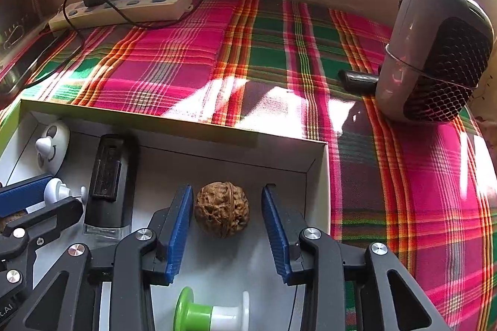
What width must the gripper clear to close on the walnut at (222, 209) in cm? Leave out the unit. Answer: 2.8
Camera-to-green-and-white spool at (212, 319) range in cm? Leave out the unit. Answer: 7.3
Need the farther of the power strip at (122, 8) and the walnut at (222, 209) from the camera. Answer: power strip
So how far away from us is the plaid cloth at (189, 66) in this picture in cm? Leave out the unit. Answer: 20.9
